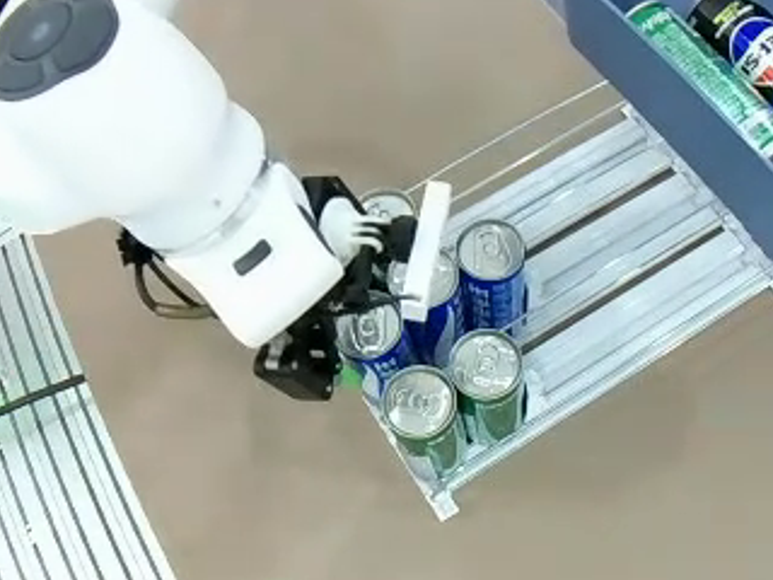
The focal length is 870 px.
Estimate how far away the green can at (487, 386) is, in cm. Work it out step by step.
Actual size: about 4.4 cm
Edge pixels: (458, 392), (522, 381)
Size in the image = sqrt((522 - 458)^2 + (392 - 381)^2) = 65 px
Depth = focal length * actual size / size in the image = 870 * 4.4 / 65 = 58.9 cm
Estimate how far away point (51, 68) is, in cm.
31.4
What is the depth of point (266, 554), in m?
0.69
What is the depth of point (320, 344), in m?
0.54
